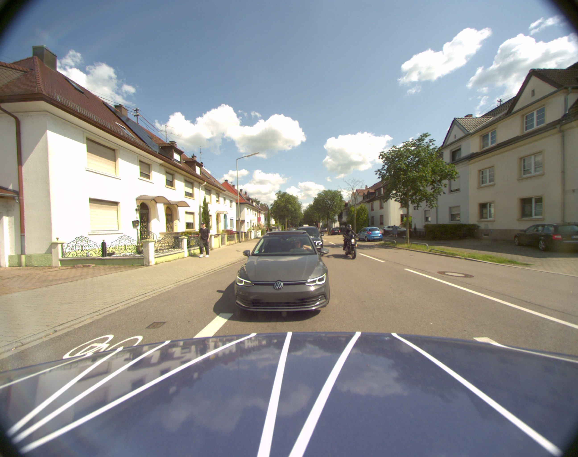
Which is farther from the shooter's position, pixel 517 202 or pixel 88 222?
pixel 517 202

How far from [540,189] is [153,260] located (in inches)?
914

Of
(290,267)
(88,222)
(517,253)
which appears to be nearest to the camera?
(290,267)

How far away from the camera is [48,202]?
7.88m

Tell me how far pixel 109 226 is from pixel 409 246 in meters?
18.2

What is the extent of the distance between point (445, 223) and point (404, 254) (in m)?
14.6

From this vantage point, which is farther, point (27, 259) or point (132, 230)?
point (132, 230)

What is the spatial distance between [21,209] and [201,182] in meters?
13.1

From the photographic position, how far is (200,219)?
20.4 meters

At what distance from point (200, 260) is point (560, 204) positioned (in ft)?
70.5

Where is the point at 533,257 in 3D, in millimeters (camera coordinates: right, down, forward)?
(11555, 1252, 9632)

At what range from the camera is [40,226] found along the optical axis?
25.8ft

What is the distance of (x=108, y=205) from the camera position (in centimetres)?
1060

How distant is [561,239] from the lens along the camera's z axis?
9584 mm

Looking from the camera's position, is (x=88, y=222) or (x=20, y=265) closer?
(x=20, y=265)

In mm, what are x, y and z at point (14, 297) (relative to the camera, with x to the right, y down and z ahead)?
(-6575, 1594, 4844)

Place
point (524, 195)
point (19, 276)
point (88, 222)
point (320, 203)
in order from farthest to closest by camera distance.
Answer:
point (320, 203)
point (524, 195)
point (88, 222)
point (19, 276)

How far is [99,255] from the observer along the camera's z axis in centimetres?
979

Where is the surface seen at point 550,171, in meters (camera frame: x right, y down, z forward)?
(16.70, -3.82, 13.05)

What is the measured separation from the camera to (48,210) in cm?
788

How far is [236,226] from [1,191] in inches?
989

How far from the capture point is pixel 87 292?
5269 millimetres

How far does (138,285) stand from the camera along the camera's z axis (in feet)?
19.6
